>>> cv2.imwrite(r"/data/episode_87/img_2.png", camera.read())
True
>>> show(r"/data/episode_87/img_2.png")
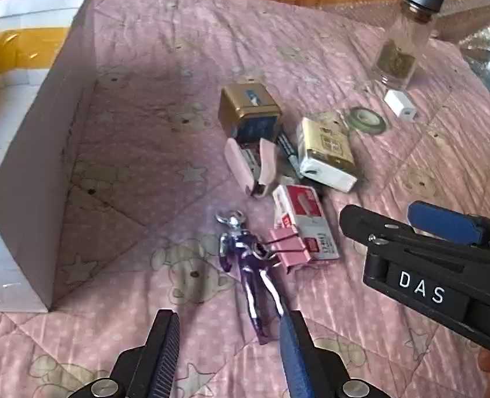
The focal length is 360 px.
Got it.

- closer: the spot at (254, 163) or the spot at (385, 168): The spot at (254, 163).
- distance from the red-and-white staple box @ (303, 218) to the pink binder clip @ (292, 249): 3.6cm.
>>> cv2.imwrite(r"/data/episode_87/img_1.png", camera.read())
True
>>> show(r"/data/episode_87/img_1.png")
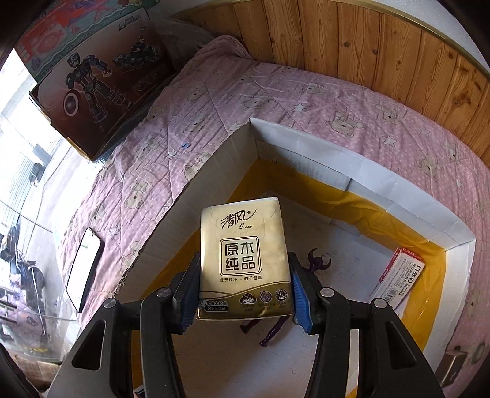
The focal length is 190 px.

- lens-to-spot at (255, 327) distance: 17.9cm.
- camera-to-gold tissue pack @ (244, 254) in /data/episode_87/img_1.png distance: 10.3cm.
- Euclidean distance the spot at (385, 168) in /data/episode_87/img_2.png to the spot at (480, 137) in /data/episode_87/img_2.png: 27.5cm.
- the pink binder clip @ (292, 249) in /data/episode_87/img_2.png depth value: 25.9cm.
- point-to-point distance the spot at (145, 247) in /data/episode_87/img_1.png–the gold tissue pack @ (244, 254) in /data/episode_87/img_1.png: 6.4cm.
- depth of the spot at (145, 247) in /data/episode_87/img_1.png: 10.8cm.
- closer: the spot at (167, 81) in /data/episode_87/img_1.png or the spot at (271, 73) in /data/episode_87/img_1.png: The spot at (271, 73) in /data/episode_87/img_1.png.
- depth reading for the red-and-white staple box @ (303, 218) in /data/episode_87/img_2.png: 28.5cm.
